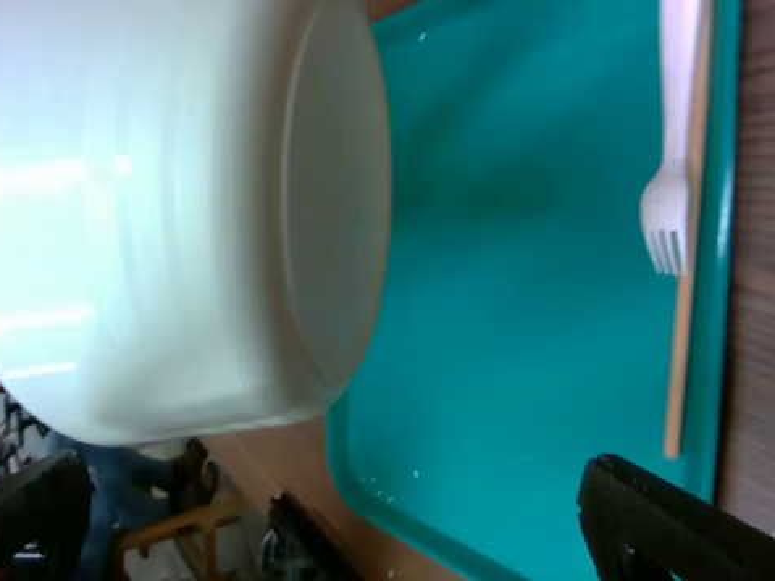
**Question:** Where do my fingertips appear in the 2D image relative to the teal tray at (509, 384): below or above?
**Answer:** Below

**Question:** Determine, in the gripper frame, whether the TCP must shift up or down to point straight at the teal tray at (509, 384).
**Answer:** Down

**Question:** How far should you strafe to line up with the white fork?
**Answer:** 164mm right

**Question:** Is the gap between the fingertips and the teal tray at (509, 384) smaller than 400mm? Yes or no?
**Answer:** Yes

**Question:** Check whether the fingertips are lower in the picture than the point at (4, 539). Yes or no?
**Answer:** No

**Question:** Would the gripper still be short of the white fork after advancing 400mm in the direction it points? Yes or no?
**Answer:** No

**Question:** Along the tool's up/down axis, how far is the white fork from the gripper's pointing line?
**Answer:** 6mm up

